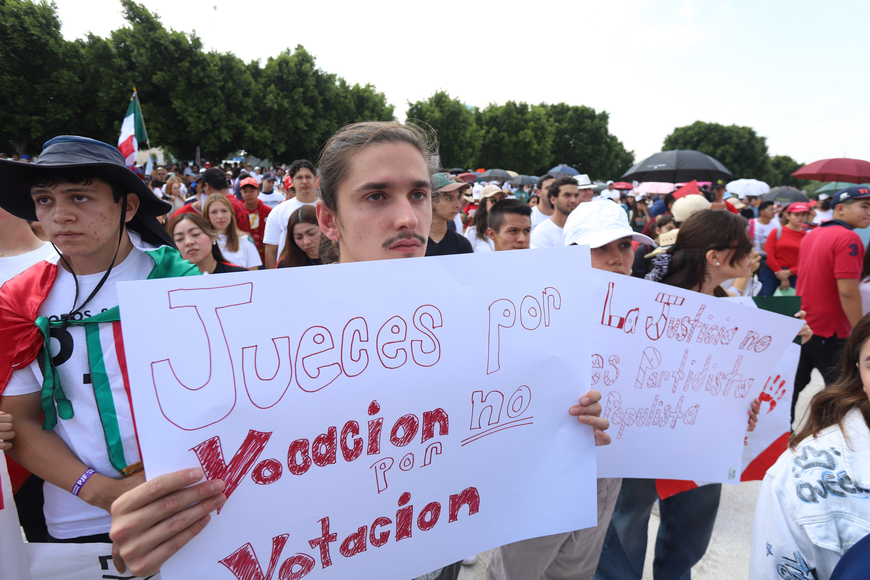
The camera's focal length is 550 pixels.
<question>At what distance from the camera does the white protest sign located at <679, 376> appear? Use inches.</question>
<answer>54.2 in</answer>
<question>The hat chin strap and the white cap located at <598, 225>: which is further from the camera?</question>
<answer>The white cap</answer>
<question>Tell me how far into the scene the surface at <80, 190> sits, measured from the camera. Use inches.</question>
<answer>43.0 in</answer>
<question>Could you estimate how far the surface at <438, 304> is from the camera? Use inches.</question>
<answer>38.1 in</answer>
